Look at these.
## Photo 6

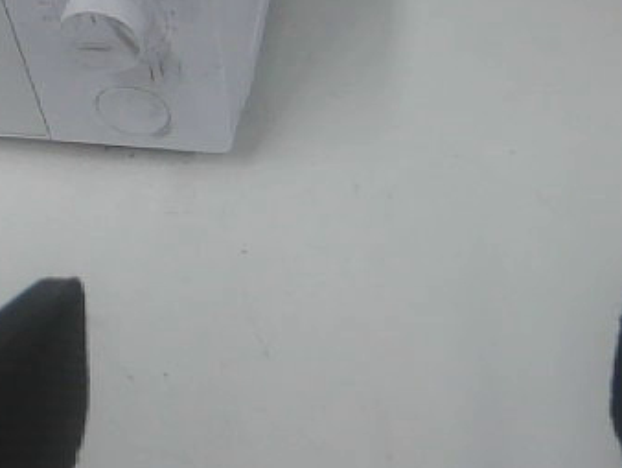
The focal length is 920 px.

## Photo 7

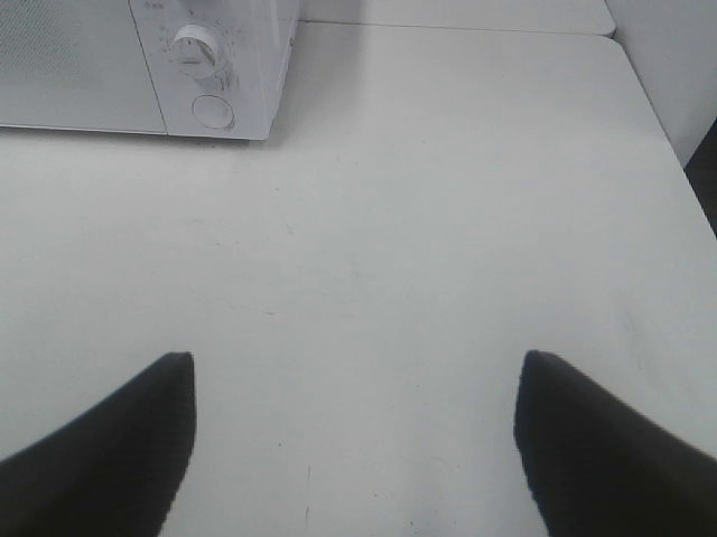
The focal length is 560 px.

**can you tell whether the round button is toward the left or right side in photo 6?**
left

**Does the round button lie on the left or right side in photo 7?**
left

